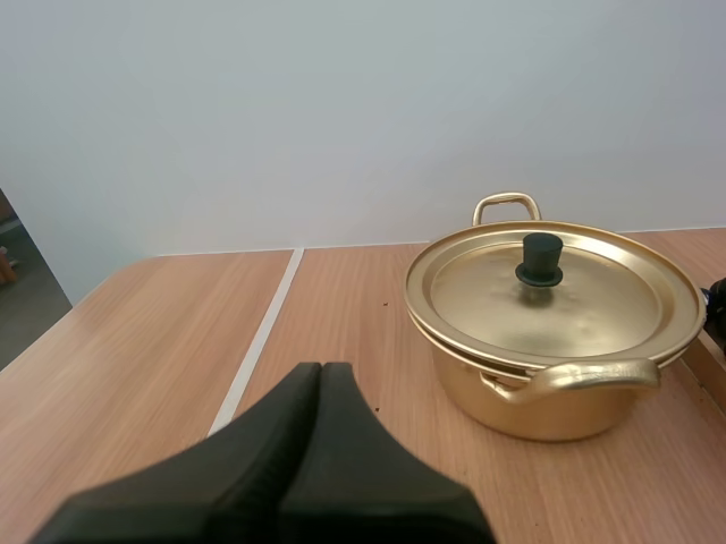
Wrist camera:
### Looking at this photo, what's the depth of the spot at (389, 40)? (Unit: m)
0.391 m

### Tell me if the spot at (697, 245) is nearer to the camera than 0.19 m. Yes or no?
no

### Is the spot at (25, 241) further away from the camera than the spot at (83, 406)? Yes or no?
yes

